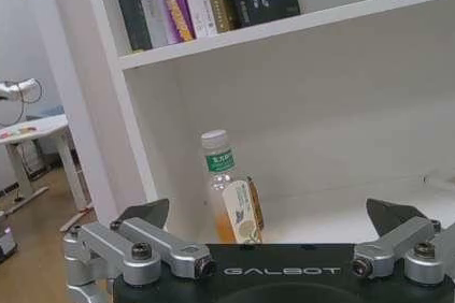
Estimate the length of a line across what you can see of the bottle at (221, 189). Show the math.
True size ≈ 5.8 cm
Edge pixels: (208, 193), (247, 183)
Apparent size = sqrt((247 - 208)^2 + (193 - 183)^2) = 40 px
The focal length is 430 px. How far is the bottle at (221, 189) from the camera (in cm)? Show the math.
Depth = focal length * true size / apparent size = 430 * 5.8 / 40 = 62.4 cm
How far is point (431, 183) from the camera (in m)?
0.738
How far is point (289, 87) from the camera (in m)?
0.794
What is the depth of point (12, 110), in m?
4.057
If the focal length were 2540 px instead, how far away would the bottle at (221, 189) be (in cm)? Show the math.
Depth = focal length * true size / apparent size = 2540 * 5.8 / 40 = 368.3 cm
